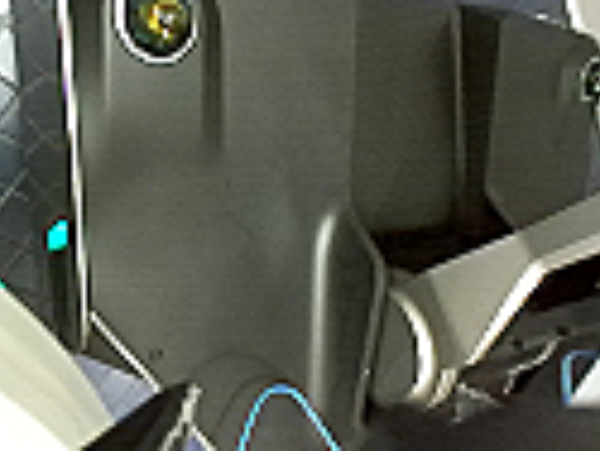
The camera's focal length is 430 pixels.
Depth of the spot at (218, 160) from the viewer? Reply in plain English.
Answer: Estimated at 30.5 centimetres.
Depth of the spot at (151, 247) from the viewer? Reply in plain English.
Answer: Estimated at 28.8 centimetres.
Depth of the spot at (146, 338) from the viewer? Reply in plain English.
Answer: Estimated at 29.7 centimetres.
Depth of the spot at (117, 266) from the viewer? Reply in plain English.
Answer: Estimated at 27.8 centimetres.
Depth of the spot at (448, 299) from the viewer? Reply in plain English.
Answer: Estimated at 33.8 centimetres.
Depth of the spot at (280, 122) from the viewer? Reply in plain English.
Answer: Estimated at 33.2 centimetres.
